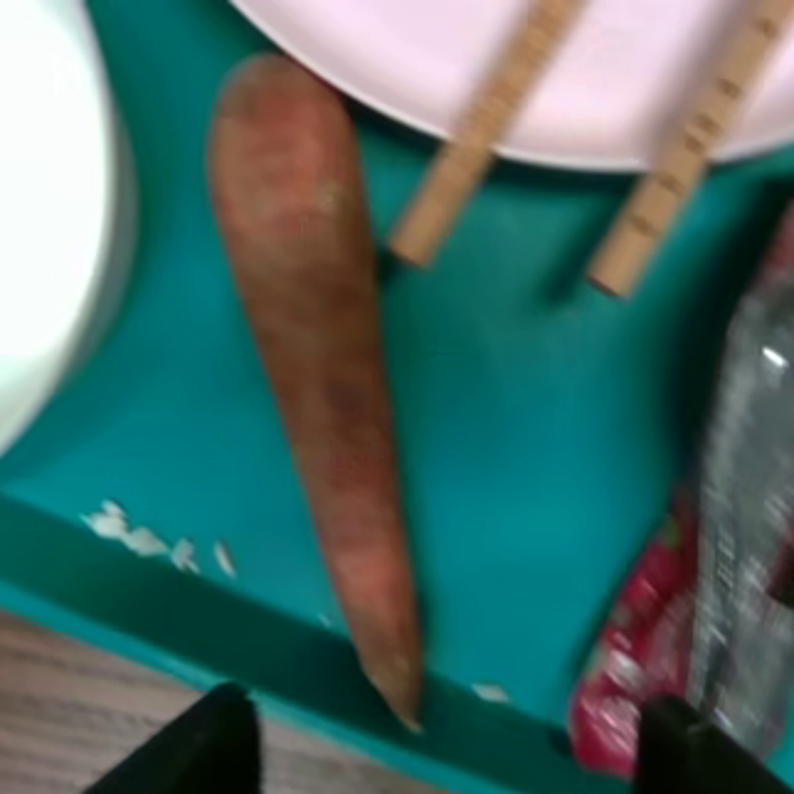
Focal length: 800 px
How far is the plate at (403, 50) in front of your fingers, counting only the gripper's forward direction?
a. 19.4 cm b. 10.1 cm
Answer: b. 10.1 cm
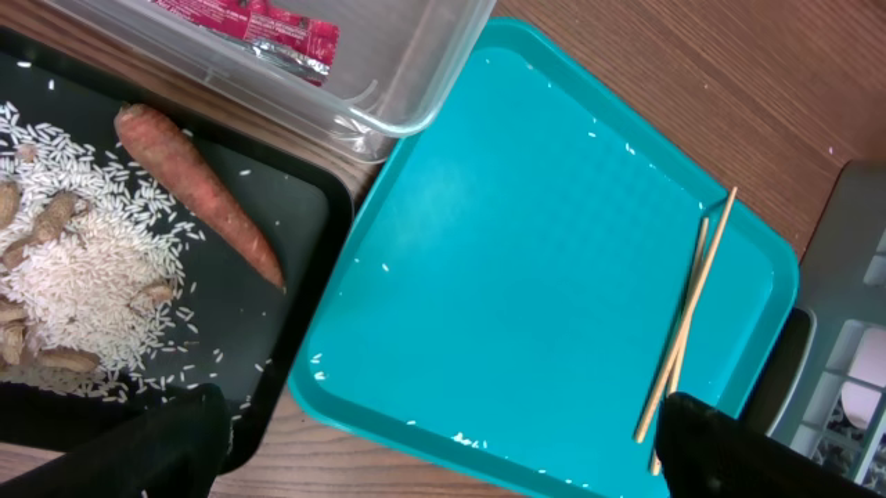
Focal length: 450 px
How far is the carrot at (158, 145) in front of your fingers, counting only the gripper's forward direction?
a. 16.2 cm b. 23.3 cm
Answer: a. 16.2 cm
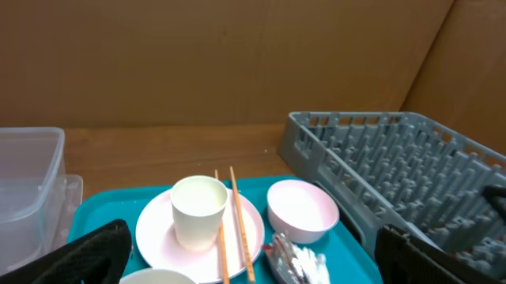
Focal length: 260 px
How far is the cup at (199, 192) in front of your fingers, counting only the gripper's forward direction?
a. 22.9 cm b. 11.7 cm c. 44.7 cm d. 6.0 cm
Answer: a. 22.9 cm
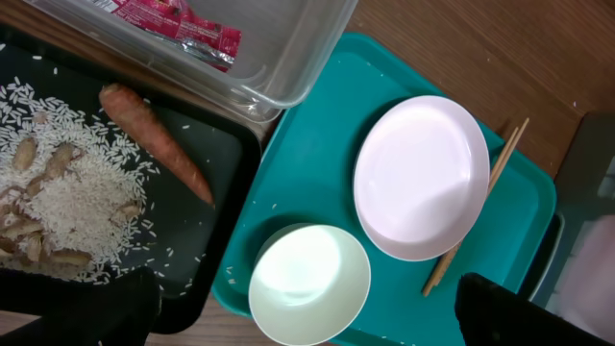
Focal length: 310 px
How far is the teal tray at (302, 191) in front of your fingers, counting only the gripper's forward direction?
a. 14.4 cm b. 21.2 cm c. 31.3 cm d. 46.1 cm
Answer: b. 21.2 cm
